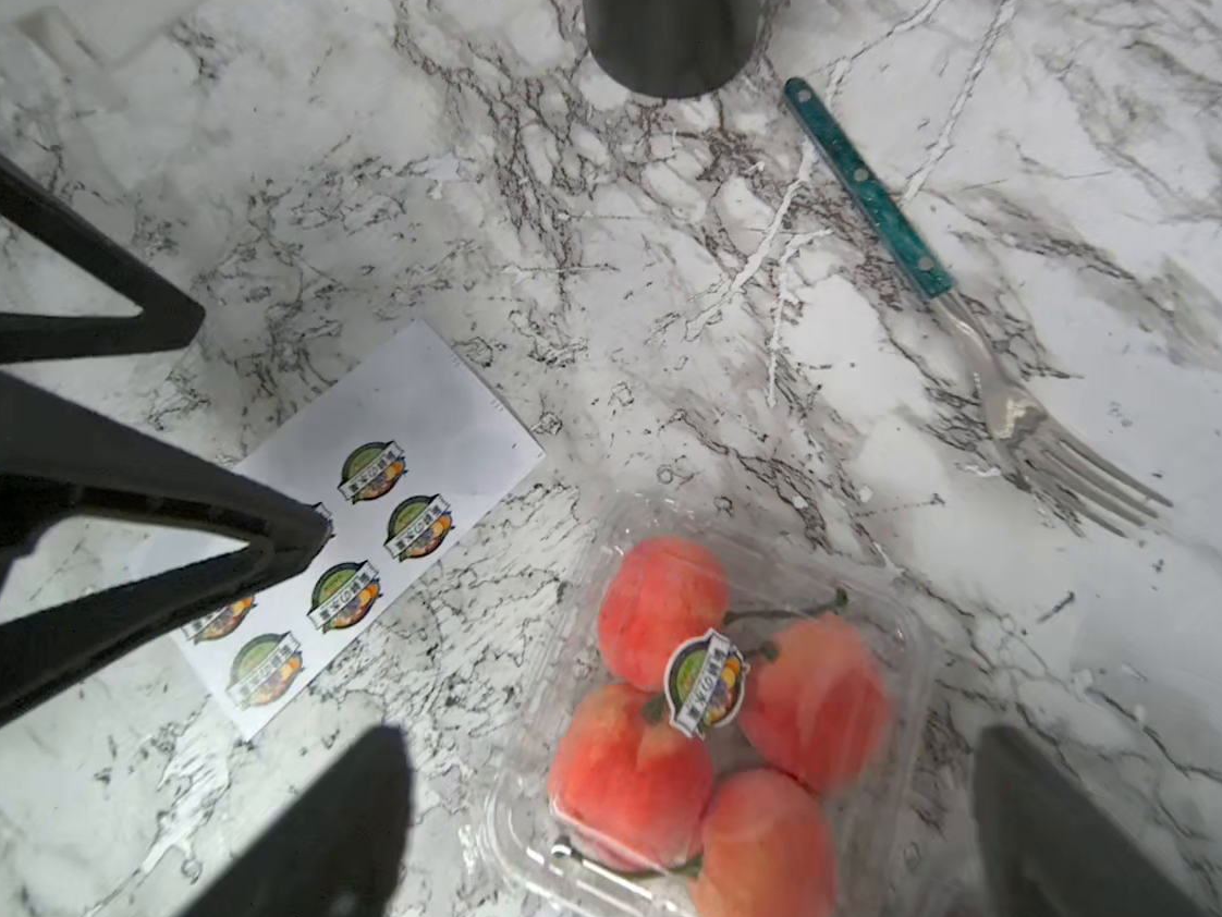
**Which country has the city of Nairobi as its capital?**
Nairobi is the capital of Kenya.

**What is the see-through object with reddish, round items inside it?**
It is a clear plastic container holding peach-like fruit.

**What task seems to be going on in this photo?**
Putting stickers on packaged fruit

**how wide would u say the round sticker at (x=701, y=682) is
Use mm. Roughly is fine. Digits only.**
24

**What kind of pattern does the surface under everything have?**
White and grey marble veining

